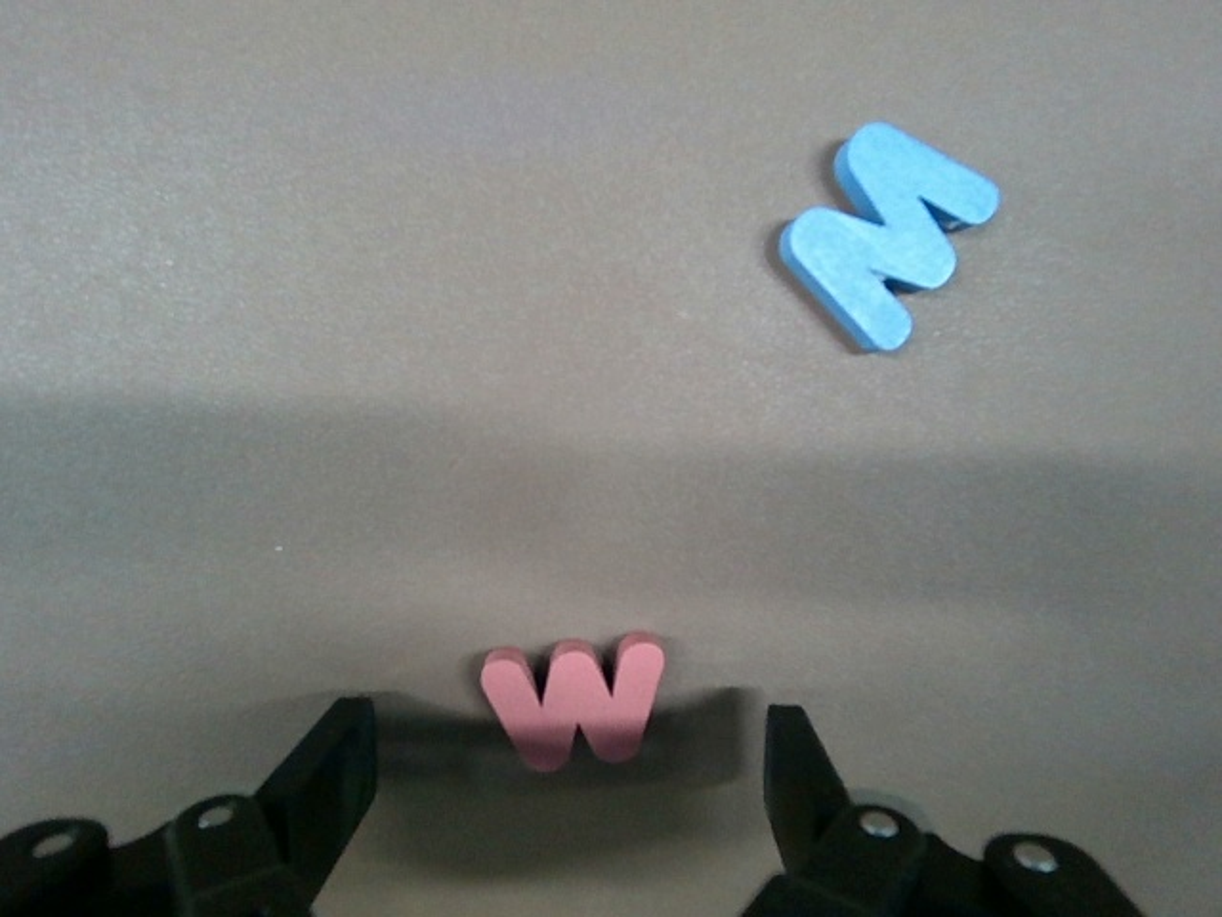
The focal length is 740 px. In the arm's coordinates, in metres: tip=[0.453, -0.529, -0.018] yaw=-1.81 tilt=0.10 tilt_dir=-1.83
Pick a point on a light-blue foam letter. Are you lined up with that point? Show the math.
Light-blue foam letter: pixel (913, 195)
Going straight down, the gripper lands at: (570, 746)
Offset right in the image ≈ 0.067 m
Offset up in the image ≈ 0.114 m
Image right, in the arm's axes = (cos(yaw), sin(yaw)) = (cos(-1.81), sin(-1.81)) = (-0.237, -0.972)
Image up, in the arm's axes = (-sin(yaw), cos(yaw)) = (0.972, -0.237)
Move = offset right · image right + offset up · image up = 0.067 · (-0.237, -0.972) + 0.114 · (0.972, -0.237) = (0.095, -0.092) m
New position = tip + move = (0.453, -0.529) + (0.095, -0.092) = (0.548, -0.621) m
Distance to move = √(0.095² + (-0.092)²) = 0.132 m
Lined up (within 0.02 m)? 0.132 ≥ 0.02, so no
